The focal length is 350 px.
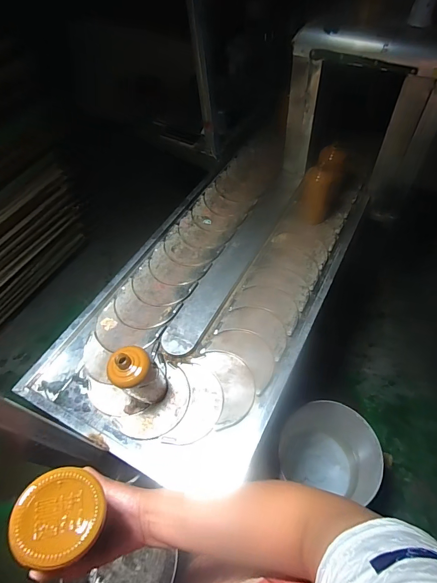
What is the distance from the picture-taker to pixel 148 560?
41.78 inches

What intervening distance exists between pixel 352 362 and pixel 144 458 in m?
1.084

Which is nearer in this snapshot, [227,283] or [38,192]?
[227,283]

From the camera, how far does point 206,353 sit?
84.0cm

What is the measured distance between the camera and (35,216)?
164.5 cm

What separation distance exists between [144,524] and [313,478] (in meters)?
0.984

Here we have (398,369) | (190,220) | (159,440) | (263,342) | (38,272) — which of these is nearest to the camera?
(159,440)

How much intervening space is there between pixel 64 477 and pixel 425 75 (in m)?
1.045

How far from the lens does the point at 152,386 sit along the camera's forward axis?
2.513 ft

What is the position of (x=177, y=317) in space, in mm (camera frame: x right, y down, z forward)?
(-103, 68, 900)

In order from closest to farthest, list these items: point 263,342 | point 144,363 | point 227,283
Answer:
1. point 144,363
2. point 263,342
3. point 227,283

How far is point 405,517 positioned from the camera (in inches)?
45.62

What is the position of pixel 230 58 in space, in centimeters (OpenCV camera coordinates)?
(6.9, -122.8, 182.2)

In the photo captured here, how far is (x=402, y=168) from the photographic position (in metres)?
0.997

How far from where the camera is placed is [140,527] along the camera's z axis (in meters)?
0.418

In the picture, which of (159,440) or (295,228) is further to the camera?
(295,228)

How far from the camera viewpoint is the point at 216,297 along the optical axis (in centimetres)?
92.7

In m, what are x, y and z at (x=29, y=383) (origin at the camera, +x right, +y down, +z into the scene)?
(-0.430, 0.211, 0.831)

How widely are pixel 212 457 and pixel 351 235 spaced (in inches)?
28.39

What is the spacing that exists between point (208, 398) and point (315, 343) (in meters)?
0.887

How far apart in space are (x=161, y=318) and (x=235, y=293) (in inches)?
8.08

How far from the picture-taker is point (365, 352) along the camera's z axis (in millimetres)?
1512

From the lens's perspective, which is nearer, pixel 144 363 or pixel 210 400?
pixel 144 363
